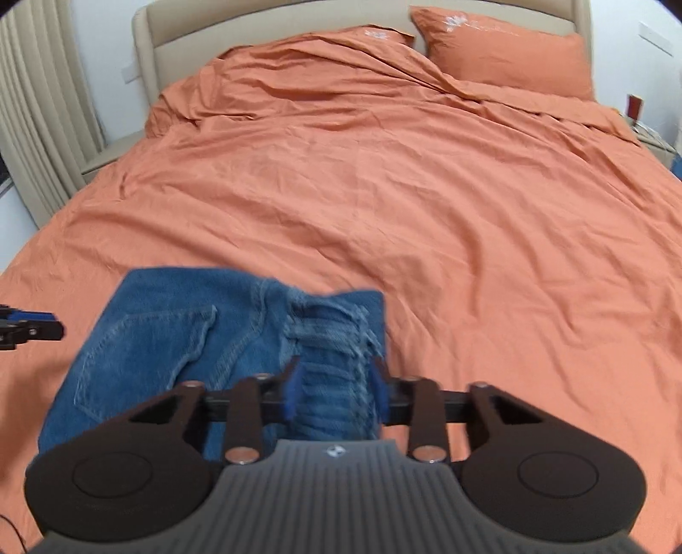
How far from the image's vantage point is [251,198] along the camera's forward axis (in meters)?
0.433

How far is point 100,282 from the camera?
0.367 meters

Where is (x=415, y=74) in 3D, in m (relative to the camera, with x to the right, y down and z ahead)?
(0.207, -0.584, 0.710)

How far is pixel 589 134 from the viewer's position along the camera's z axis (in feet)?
1.766

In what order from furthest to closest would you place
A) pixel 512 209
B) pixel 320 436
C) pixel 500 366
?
pixel 512 209
pixel 500 366
pixel 320 436

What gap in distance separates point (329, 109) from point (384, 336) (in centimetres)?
62.9

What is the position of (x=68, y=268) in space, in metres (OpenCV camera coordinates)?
(-0.465, -0.034, 0.398)

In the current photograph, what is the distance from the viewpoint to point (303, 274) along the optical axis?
1.074 feet

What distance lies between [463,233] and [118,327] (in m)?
0.391

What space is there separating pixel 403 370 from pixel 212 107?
0.923 m

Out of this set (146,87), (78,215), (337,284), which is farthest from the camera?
(146,87)

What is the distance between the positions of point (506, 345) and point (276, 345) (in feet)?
0.639

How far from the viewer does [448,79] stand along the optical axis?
27.55 inches

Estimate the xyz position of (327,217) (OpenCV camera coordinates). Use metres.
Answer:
(-0.014, -0.087, 0.383)

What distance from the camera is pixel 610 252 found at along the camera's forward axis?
0.940 feet

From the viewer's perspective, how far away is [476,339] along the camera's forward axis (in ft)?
0.848

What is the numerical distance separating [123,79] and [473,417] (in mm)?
1927

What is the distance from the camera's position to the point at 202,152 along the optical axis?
604mm

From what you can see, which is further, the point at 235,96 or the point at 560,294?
the point at 235,96

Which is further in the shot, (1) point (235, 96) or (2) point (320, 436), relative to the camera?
(1) point (235, 96)

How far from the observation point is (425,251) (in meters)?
0.311

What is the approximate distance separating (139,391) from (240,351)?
9.8 cm
